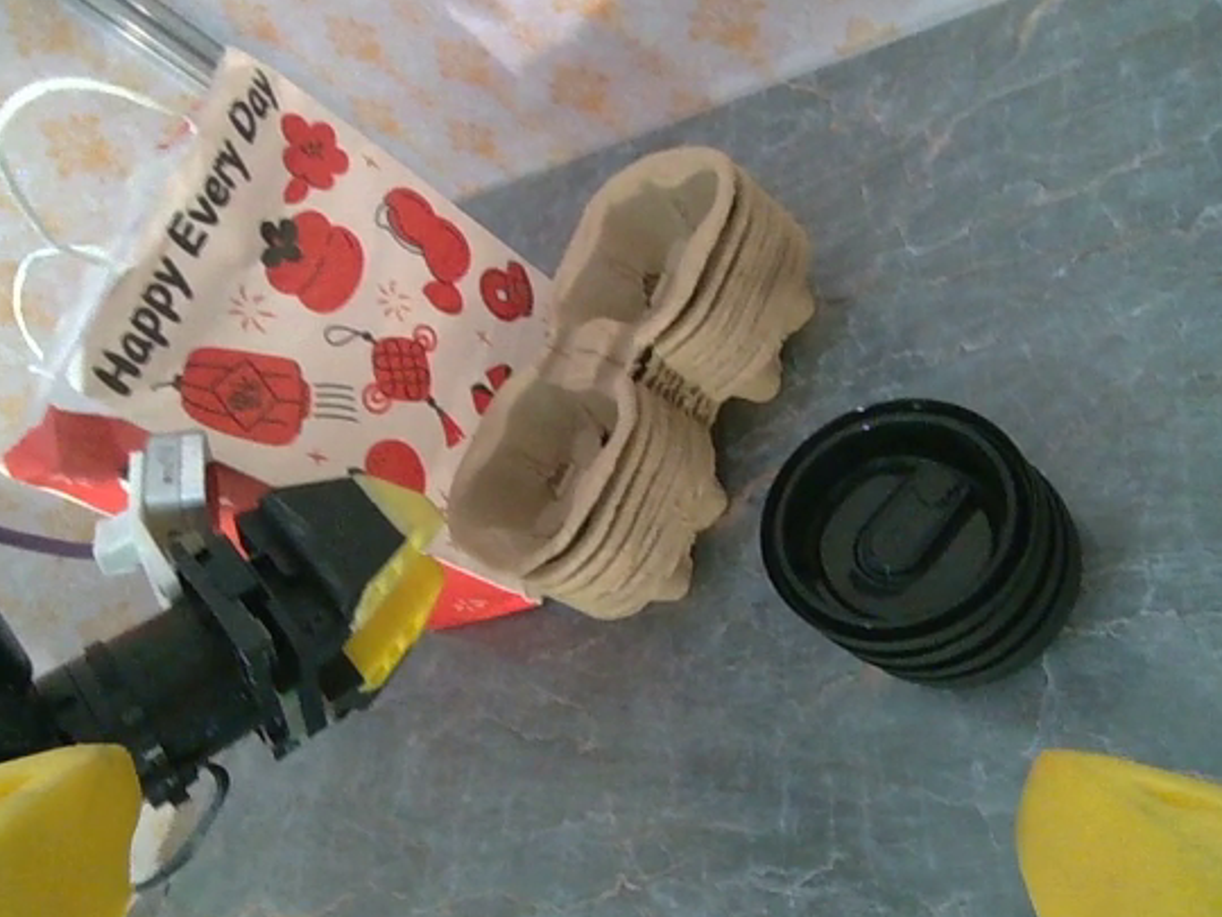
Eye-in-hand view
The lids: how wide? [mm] Roughly 103mm
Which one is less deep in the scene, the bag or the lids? The lids
